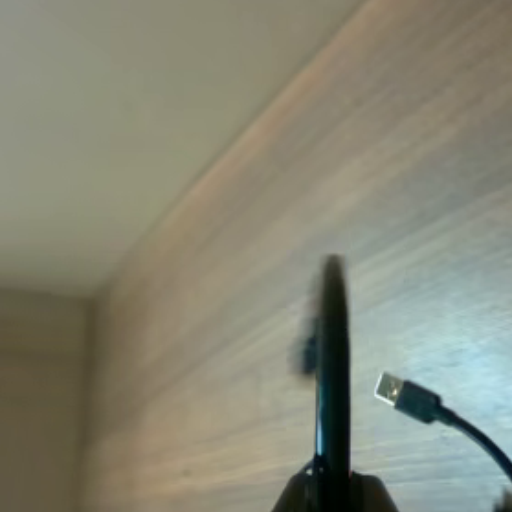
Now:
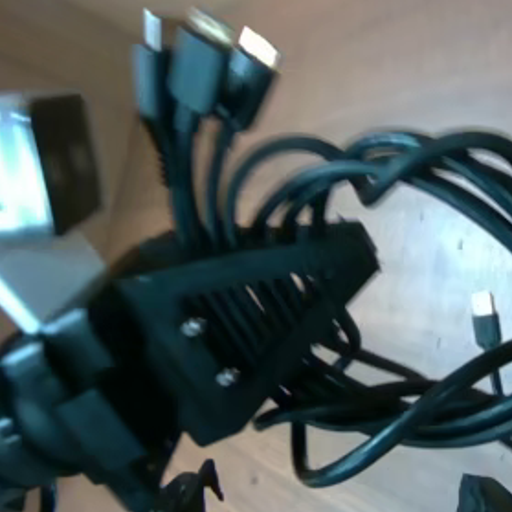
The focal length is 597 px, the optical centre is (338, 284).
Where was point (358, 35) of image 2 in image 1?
[203, 250]
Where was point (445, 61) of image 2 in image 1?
[251, 251]
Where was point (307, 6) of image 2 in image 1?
[172, 238]
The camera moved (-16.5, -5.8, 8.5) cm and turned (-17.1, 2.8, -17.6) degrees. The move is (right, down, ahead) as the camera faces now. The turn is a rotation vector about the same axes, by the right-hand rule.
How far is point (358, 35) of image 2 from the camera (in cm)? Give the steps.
In image 1: (203, 250)
Lens distortion: small
With the camera's turn undone = (203, 250) rotated by (17.1, -2.8, 17.6) degrees = (208, 15)
Disparity in x = 208 − 358 = -150 px
Pixels from centre = 208 − 338 = -130 px
Depth = (focal length × move right − pixels from centre × move ahead) ÷ disparity = (597 × (-16.5) − (-130) × 8.5) ÷ (-150) = (-9850.5 − (-1105)) ÷ (-150) = -8745.5 ÷ (-150) = 58.3 cm
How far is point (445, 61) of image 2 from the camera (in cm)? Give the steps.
In image 1: (251, 251)
Lens distortion: small
With the camera's turn undone = (251, 251) rotated by (17.1, -2.8, 17.6) degrees = (258, 33)
Disparity in x = 258 − 445 = -187 px
Pixels from centre = 258 − 338 = -80 px
Depth = (focal length × move right − pixels from centre × move ahead) ÷ disparity = (597 × (-16.5) − (-80) × 8.5) ÷ (-187) = (-9850.5 − (-680)) ÷ (-187) = -9170.5 ÷ (-187) = 49.0 cm
